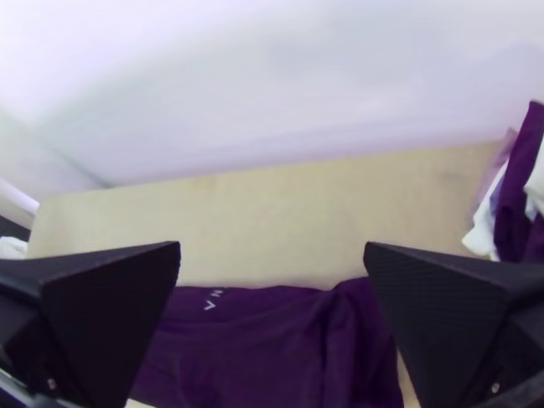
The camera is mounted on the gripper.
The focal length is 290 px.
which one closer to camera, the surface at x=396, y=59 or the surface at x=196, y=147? the surface at x=396, y=59
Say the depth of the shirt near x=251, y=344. about 24.9 cm
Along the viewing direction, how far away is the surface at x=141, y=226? about 40.2 cm
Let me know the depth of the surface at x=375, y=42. about 26.4 cm
